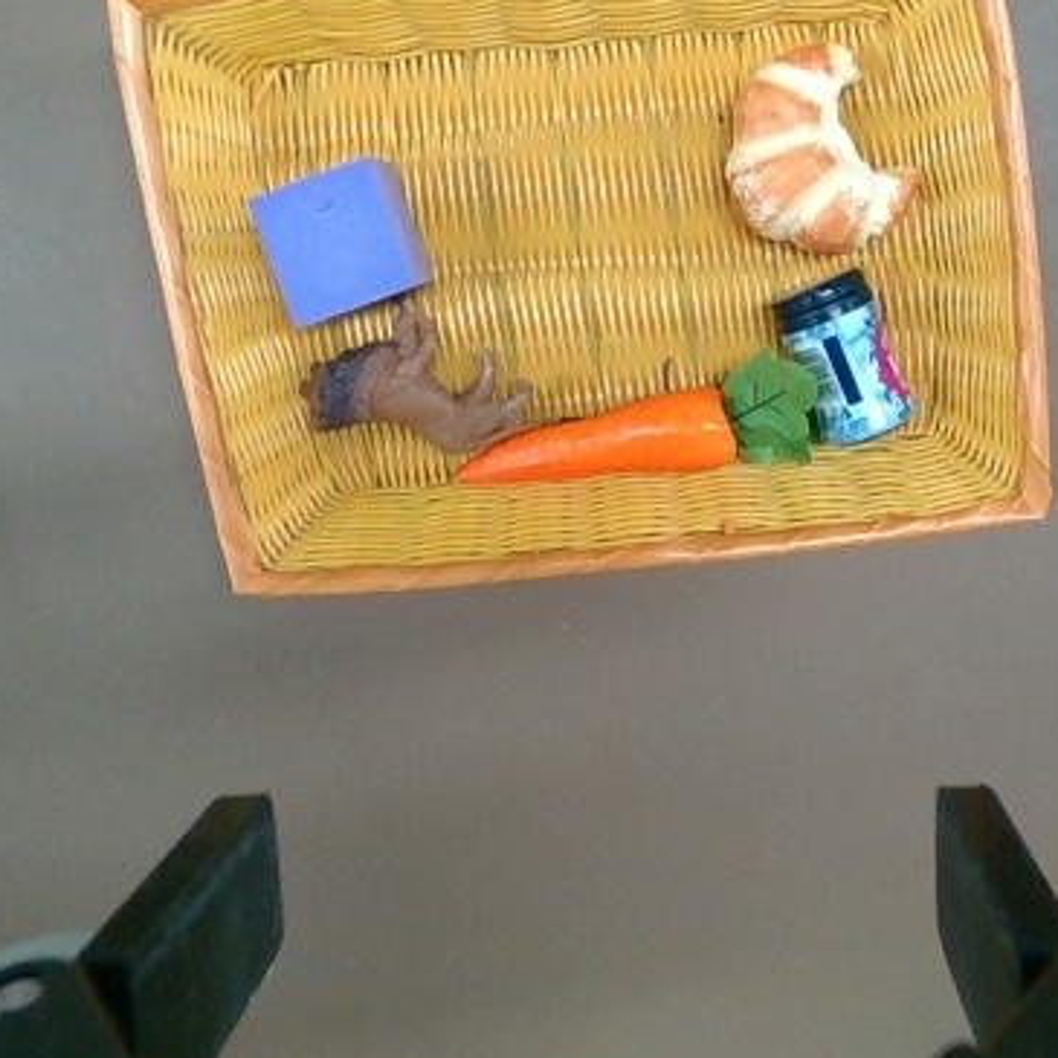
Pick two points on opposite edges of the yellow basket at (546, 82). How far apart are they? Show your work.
Physical size ≈ 39.7 cm
Opposite edges: (165, 300), (1029, 203)
Size in pixels = √((1029 − 165)² + (300 − 203)²) = 869 px
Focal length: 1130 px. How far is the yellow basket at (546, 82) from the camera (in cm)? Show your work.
Distance = focal length × physical size / size in pixels = 1130 × 39.7 / 869 = 51.6 cm
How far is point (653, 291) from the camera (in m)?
0.571
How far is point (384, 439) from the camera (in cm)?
57.9
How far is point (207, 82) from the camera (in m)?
0.525
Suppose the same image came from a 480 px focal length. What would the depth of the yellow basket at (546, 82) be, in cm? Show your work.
Distance = focal length × physical size / size in pixels = 480 × 39.7 / 869 = 21.9 cm
